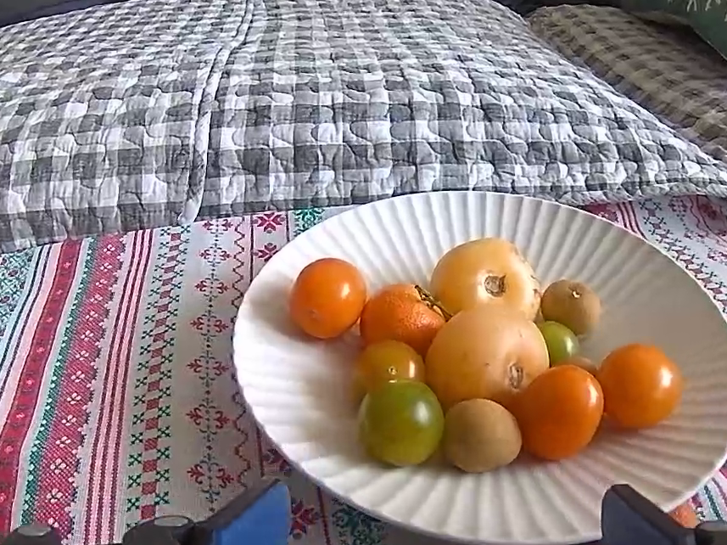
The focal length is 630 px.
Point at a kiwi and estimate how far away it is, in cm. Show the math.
Pixel: (481, 438)
Endpoints: (444, 435), (520, 435)
Size in the image = 520 - 444 = 76 px
Actual size: about 2.7 cm
Distance from the camera = focal length * actual size / size in the image = 630 * 2.7 / 76 = 22.4 cm
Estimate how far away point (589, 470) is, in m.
0.226
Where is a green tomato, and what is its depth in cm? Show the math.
Pixel: (401, 418)
Endpoints: (358, 423), (443, 423)
Size in the image = 443 - 358 = 85 px
Actual size: about 2.9 cm
Distance from the camera = focal length * actual size / size in the image = 630 * 2.9 / 85 = 21.5 cm
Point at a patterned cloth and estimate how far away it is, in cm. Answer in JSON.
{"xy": [57, 384], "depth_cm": 26.1}
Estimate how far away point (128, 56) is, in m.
0.436
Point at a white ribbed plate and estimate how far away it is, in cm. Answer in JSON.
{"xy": [293, 380], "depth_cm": 24.2}
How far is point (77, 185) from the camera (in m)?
0.329
